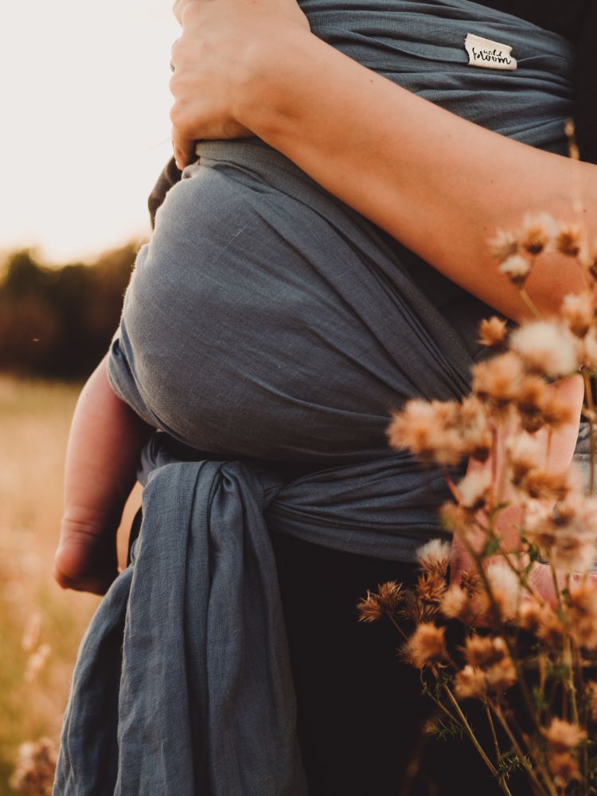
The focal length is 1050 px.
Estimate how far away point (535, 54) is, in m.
0.74
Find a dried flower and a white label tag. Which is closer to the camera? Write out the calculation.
Dried flower: at (427, 431), depth ≈ 49.5 cm
White label tag: at (489, 53), depth ≈ 72.6 cm
Compare the depths: 49.5 < 72.6
Closer: dried flower
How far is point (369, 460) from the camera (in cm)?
74.1
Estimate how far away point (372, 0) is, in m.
0.74
